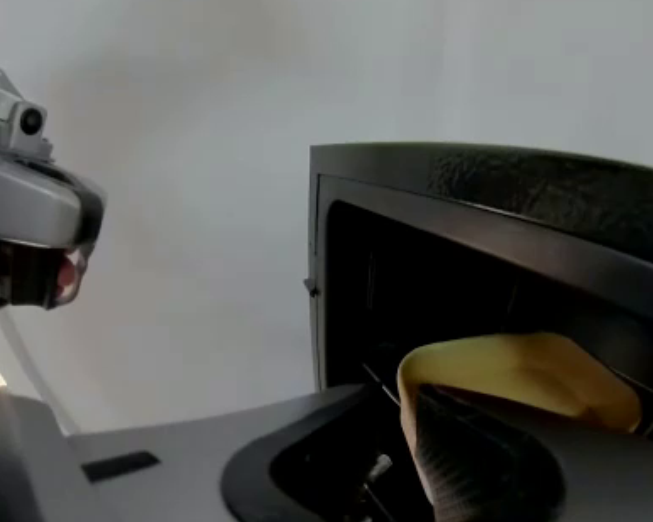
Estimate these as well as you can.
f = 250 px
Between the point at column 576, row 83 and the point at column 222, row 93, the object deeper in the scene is the point at column 222, row 93.
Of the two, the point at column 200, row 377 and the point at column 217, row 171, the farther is the point at column 200, row 377.
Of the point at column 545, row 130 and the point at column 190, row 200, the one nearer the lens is the point at column 545, row 130.
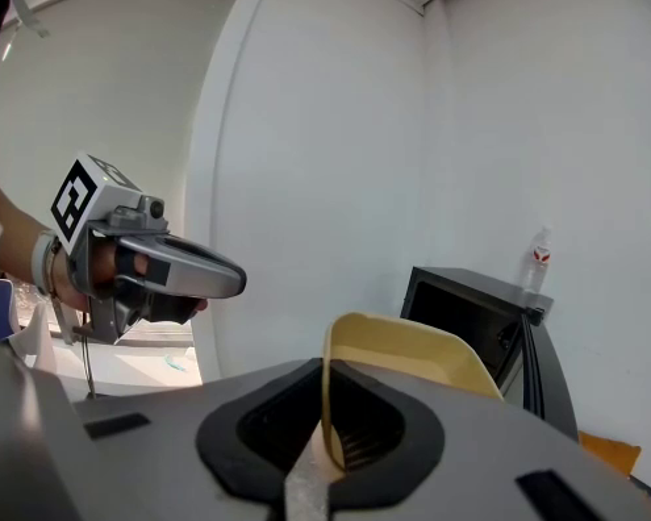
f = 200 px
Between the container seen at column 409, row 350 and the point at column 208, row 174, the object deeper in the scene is the point at column 208, row 174.
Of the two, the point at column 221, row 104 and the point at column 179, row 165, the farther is the point at column 179, row 165.
